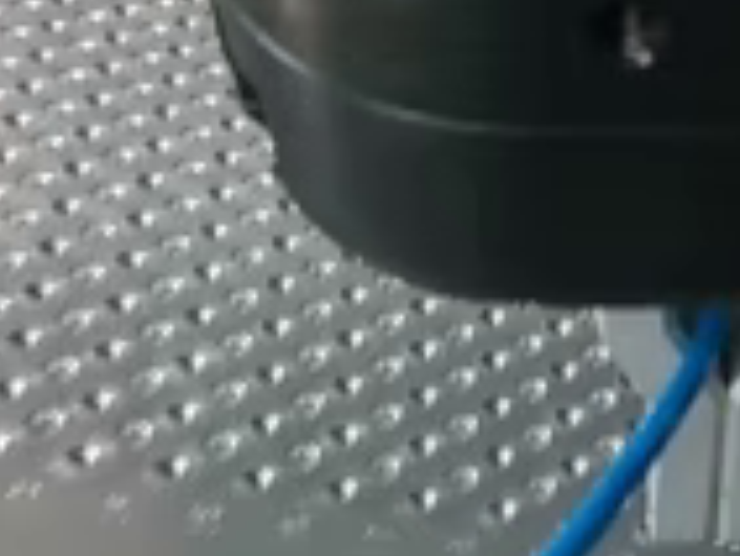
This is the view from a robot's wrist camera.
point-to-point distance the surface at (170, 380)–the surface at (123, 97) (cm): 13.6
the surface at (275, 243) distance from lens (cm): 46.9
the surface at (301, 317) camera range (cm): 44.1
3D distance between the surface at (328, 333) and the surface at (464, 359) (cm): 3.7
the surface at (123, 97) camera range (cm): 51.7
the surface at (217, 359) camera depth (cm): 41.9
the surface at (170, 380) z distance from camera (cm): 41.0
